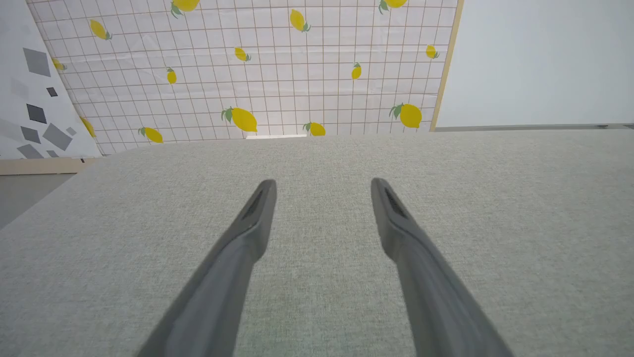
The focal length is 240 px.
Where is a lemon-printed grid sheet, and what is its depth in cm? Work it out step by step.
Position in the image: (277, 74)
Endpoints: (60, 76), (441, 76)
Apparent size = 441 - 60 = 381 px
Physical size: about 126.2 cm
Distance from the camera = focal length * physical size / apparent size = 240 * 126.2 / 381 = 79.5 cm
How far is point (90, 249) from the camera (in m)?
0.196
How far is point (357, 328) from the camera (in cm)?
13.9
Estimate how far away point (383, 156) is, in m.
0.301
